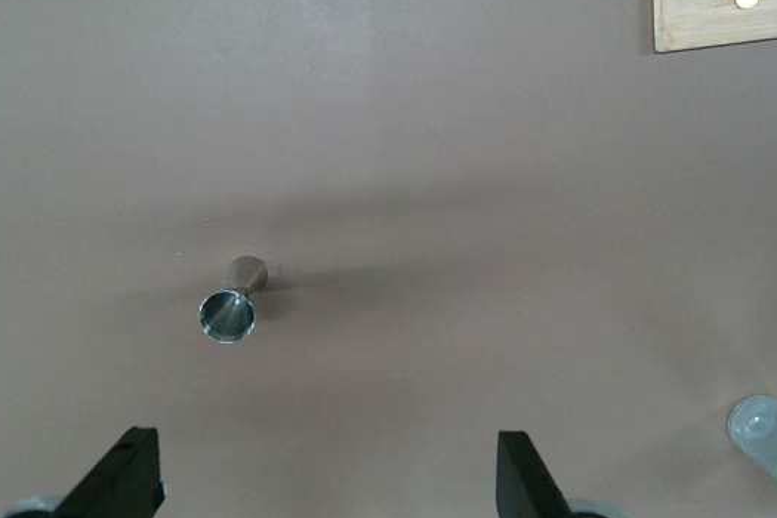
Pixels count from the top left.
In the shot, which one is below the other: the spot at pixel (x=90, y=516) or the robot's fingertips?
the spot at pixel (x=90, y=516)
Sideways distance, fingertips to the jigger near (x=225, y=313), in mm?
left by 115 mm
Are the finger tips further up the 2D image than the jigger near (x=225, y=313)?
no
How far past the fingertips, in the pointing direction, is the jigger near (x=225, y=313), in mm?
roughly 337 mm
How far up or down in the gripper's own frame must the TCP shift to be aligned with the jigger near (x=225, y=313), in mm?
down by 47 mm
